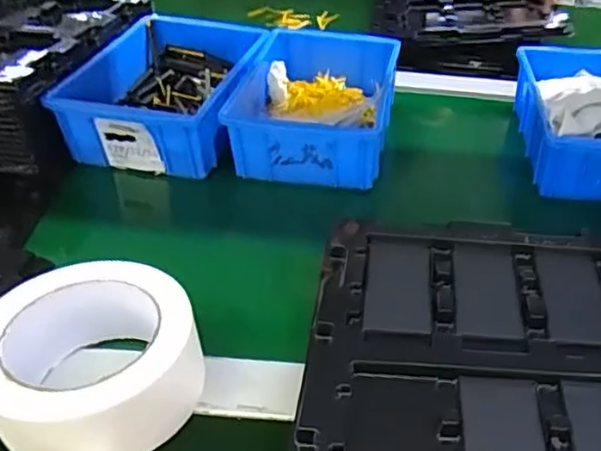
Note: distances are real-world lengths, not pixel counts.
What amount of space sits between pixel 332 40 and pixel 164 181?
9.52 inches

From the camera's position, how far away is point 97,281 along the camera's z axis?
39.6cm

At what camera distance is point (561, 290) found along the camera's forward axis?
396 millimetres

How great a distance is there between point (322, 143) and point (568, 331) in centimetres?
26.6

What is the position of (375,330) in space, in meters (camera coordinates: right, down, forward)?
(0.047, 0.066, 0.373)

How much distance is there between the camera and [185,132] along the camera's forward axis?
548mm

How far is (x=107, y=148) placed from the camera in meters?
0.58

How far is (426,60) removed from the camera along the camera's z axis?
2.458ft

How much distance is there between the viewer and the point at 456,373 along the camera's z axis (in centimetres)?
34.4

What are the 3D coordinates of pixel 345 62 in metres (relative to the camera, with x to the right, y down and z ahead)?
(0.053, -0.178, 0.684)

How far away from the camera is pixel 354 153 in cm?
53.0

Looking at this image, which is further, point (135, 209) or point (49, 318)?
point (135, 209)

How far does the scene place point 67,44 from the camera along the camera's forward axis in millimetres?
626

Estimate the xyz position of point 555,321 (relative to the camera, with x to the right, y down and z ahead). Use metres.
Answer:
(0.167, 0.063, 0.372)

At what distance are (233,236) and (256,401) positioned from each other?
257 millimetres

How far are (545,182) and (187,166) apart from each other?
0.32m

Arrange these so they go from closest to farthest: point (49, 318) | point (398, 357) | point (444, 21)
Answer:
point (398, 357) < point (49, 318) < point (444, 21)

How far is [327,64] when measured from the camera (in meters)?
0.69

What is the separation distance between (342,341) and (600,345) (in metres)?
0.16

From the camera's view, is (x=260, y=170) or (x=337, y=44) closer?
(x=260, y=170)

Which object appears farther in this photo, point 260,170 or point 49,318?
point 260,170

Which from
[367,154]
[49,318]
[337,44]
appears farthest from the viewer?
[337,44]

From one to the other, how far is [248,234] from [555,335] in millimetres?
324
